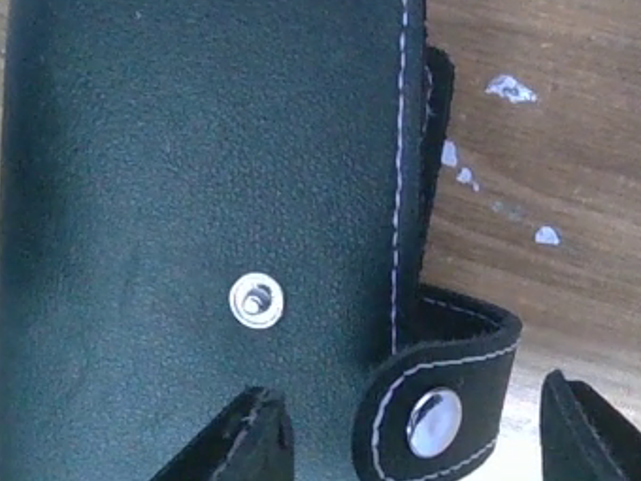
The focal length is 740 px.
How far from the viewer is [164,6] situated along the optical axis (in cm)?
11.2

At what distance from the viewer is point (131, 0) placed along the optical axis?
11.4 cm

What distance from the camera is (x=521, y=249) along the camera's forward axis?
0.129 metres

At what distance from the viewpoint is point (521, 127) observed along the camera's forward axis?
0.125 metres

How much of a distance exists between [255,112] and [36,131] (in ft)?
0.124

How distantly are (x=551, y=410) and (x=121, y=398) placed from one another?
0.232 feet

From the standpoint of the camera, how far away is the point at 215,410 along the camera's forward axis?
0.123 metres

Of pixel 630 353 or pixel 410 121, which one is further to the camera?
pixel 630 353

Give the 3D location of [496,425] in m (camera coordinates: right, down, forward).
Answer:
(0.027, 0.028, 0.114)

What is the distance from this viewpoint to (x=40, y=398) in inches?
5.25

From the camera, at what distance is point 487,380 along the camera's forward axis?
10.7 cm

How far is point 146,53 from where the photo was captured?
115mm

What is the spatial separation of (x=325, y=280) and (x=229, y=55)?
0.121ft

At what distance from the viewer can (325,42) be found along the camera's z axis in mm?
107

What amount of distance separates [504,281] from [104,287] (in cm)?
6.8

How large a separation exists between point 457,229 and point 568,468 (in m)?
0.055

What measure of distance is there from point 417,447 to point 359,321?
22 millimetres

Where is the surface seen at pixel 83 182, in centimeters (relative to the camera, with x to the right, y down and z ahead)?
(-3.7, -1.0, 12.2)

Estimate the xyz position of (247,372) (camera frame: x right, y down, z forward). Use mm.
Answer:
(-11, 21, 121)
